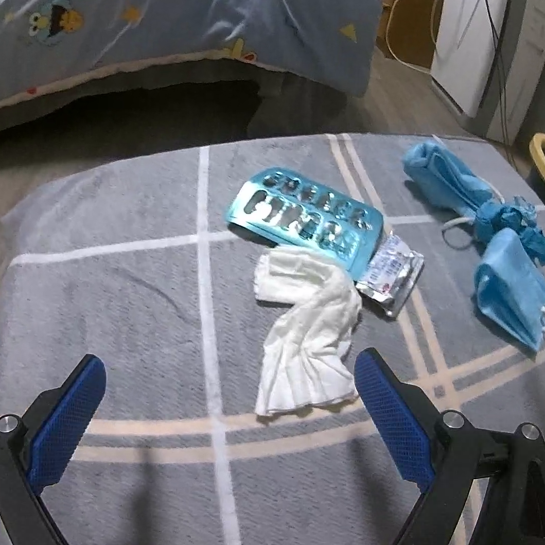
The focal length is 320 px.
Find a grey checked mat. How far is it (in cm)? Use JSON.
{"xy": [128, 299], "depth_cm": 18.4}
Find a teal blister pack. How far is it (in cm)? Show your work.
Location: (309, 224)
Edge pixels: (241, 188), (375, 250)
Size in the image = sqrt((375 - 241)^2 + (250 - 188)^2) = 148 px
Real size: about 10.0 cm
Distance from the camera = focal length * real size / size in the image = 320 * 10.0 / 148 = 21.6 cm
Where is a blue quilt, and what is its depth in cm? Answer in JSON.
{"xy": [154, 21], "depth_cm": 44.0}
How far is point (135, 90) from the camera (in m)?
0.871
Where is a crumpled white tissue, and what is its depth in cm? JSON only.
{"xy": [309, 340], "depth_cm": 15.7}
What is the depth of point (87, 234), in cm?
21.4
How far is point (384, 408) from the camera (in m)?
0.085
